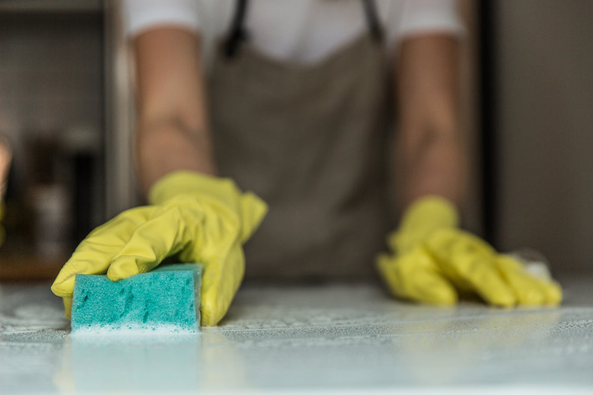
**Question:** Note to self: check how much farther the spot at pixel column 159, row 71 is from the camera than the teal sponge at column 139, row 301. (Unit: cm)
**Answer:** roughly 36.4 centimetres

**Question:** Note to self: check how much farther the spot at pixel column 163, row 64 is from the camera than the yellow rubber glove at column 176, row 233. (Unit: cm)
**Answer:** roughly 31.3 centimetres

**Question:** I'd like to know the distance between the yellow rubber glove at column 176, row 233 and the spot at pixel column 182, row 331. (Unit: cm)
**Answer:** roughly 8.1 centimetres

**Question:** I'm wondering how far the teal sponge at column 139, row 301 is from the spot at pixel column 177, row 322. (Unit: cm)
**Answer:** roughly 3.0 centimetres

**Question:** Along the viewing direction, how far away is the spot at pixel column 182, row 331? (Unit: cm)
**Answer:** roughly 58.9 centimetres

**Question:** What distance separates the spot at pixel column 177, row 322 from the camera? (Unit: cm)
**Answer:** roughly 58.6 centimetres

